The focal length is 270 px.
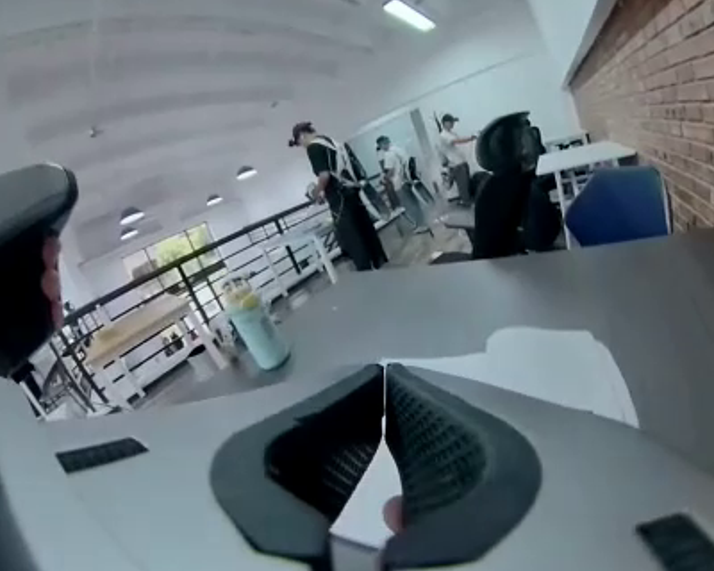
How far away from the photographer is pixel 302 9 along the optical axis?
247.4cm

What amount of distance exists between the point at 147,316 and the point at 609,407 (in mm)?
2371

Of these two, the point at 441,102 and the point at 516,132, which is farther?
the point at 441,102

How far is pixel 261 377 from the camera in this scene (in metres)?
0.582

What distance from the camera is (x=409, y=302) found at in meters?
0.627

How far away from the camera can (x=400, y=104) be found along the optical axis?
4.619m

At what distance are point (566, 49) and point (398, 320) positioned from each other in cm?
247.3

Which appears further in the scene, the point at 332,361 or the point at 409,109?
the point at 409,109

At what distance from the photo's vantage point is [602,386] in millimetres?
242

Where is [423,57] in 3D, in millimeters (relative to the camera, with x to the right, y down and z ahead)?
(1165, -4153, 3782)

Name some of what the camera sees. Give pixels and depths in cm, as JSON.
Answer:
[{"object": "book", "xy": [566, 370], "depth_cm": 28.9}]

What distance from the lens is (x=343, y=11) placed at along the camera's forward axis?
9.022ft

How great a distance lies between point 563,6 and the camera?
0.784 metres

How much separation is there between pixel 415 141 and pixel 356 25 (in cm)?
248.6

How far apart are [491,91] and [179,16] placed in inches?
181.99

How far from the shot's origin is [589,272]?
0.413 meters

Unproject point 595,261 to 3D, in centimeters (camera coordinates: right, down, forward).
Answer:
(47.7, -3.0, 42.7)

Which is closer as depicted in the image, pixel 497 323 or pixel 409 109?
pixel 497 323
